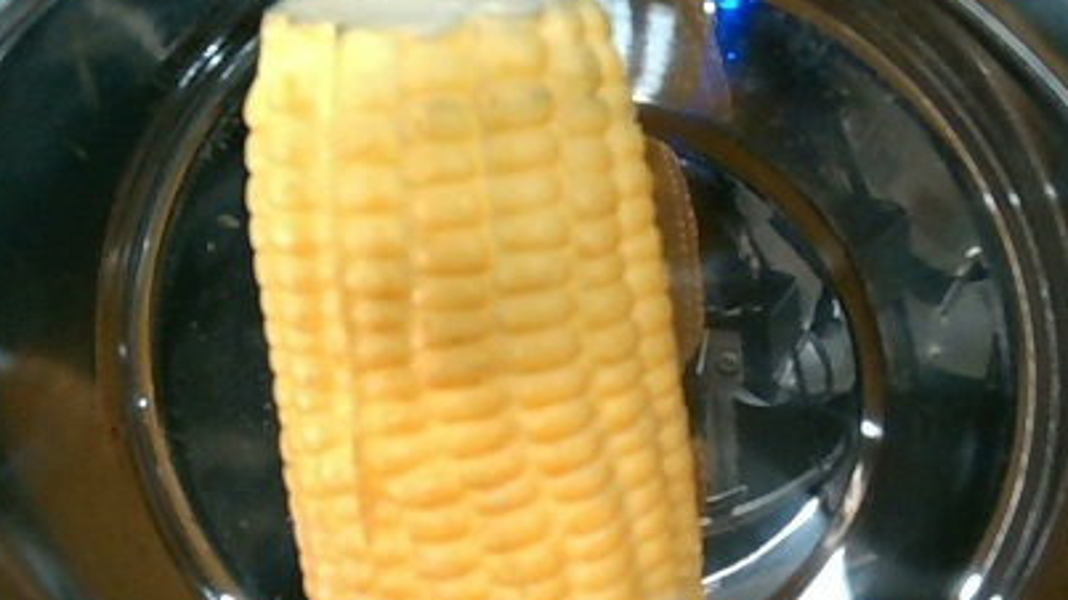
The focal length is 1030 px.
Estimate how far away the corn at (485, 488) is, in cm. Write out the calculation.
Actual size ~ 4.4 cm
Edges: (291, 512), (692, 463)
Size in the image = sqrt((692 - 291)**2 + (512 - 463)**2) = 404 px
Distance from the camera = focal length * actual size / size in the image = 1030 * 4.4 / 404 = 11.2 cm
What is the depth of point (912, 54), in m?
0.168
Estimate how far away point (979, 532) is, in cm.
20.7
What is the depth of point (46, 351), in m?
0.192
